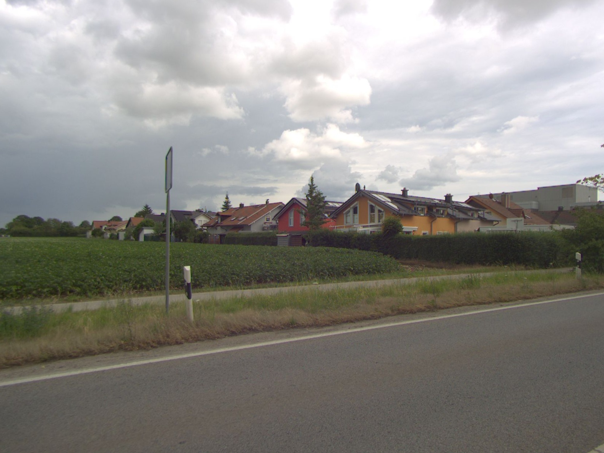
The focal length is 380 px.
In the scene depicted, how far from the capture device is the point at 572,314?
718cm

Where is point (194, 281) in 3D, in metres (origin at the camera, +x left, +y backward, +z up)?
(3.80, -13.24, -1.86)

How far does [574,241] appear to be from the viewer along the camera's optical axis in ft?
55.8

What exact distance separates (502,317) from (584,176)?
18.0 m

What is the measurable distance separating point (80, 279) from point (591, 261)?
19445mm

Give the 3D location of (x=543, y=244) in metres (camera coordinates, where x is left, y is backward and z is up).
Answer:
(-14.62, -23.13, -1.05)

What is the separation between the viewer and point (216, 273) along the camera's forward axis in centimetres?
1360

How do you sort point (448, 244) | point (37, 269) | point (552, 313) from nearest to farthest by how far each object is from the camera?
point (552, 313) < point (37, 269) < point (448, 244)

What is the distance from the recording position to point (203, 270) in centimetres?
1412

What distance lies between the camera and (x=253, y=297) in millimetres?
8443

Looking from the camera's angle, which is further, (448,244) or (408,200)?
(408,200)

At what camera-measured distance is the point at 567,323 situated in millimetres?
6333

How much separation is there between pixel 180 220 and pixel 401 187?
129ft

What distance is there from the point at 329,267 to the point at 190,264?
581 centimetres

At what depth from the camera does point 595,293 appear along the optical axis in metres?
9.81

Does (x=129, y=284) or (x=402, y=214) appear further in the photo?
(x=402, y=214)

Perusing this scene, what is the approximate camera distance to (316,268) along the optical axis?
15.9 meters

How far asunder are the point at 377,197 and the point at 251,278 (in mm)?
25768

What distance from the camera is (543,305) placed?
827 cm

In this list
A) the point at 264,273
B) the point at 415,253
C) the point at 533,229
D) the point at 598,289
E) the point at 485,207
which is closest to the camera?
the point at 598,289

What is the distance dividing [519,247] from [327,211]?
27220mm

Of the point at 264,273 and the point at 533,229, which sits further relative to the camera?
the point at 533,229

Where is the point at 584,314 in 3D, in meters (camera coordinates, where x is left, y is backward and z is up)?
(-5.23, -7.08, -1.56)
